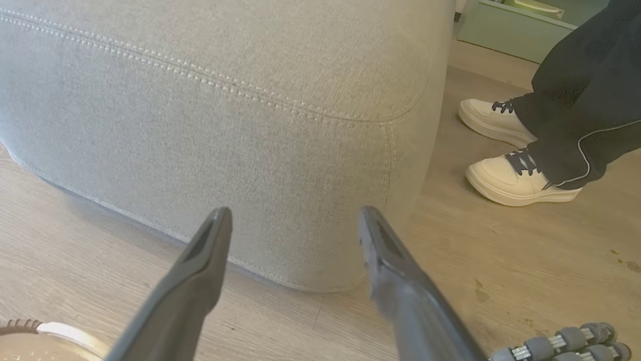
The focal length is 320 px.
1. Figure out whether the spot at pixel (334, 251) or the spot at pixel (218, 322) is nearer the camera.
The spot at pixel (334, 251)
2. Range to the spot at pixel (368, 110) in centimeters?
26.9 centimetres
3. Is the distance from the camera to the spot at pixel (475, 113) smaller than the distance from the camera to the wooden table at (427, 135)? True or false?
I can't answer that: there isn't a wooden table in the photo.
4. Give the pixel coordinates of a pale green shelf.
(517, 8)
